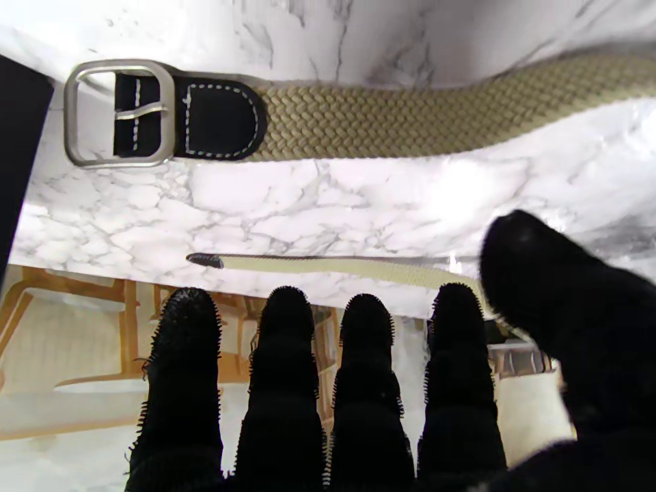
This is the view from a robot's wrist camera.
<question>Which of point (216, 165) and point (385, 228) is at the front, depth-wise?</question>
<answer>point (216, 165)</answer>
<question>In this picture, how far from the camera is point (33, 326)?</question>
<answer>50.1 cm</answer>
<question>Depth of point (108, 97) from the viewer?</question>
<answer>17.2 cm</answer>
